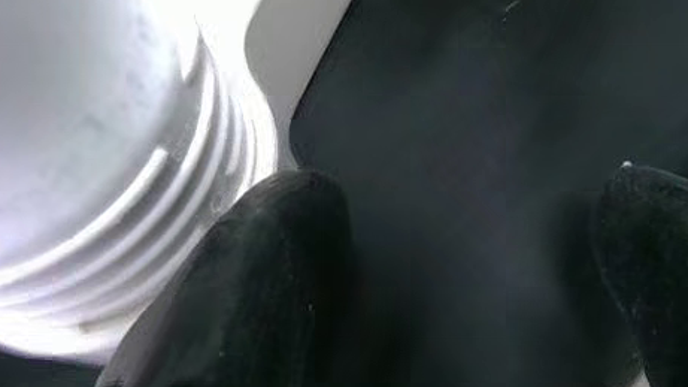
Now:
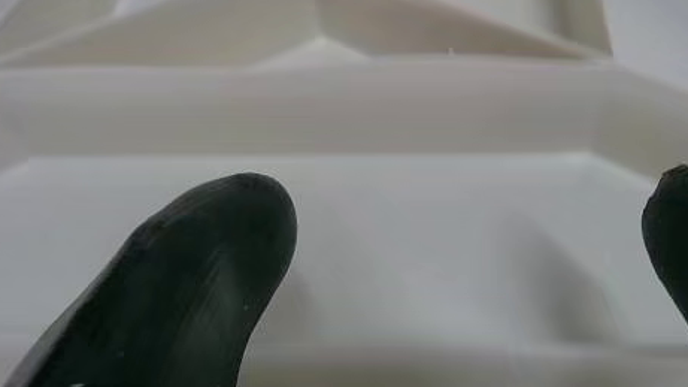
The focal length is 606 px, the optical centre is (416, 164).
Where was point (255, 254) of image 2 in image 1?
on the gripper
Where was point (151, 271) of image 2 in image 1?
on the gripper
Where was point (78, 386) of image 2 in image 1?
on the gripper
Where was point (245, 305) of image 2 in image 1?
on the gripper
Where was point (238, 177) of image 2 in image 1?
on the gripper
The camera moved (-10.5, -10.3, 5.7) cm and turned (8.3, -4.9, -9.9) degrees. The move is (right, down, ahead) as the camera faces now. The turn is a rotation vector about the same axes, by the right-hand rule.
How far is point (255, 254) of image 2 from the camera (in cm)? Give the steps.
Match in image 1: it moves with the camera, so can't triangulate
Depth by eye ≈ 8.6 cm
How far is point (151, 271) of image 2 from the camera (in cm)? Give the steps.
Match in image 1: it moves with the camera, so can't triangulate
Depth by eye ≈ 6.6 cm
